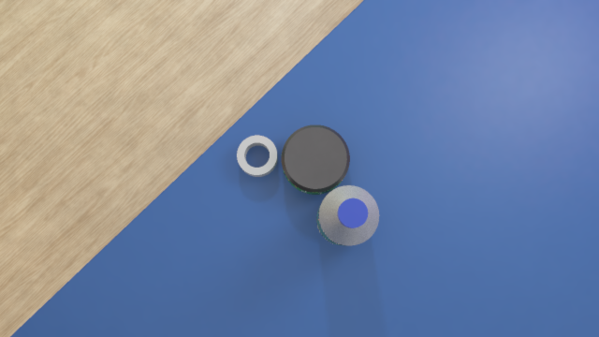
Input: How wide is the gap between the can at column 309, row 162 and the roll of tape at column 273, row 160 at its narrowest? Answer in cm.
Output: 0.6
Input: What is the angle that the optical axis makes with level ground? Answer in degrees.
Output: 82
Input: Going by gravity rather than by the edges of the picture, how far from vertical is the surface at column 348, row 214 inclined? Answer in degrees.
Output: 90
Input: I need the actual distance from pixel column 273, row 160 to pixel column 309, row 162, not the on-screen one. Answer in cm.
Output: 4.7
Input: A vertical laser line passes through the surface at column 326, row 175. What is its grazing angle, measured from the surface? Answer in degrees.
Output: 90
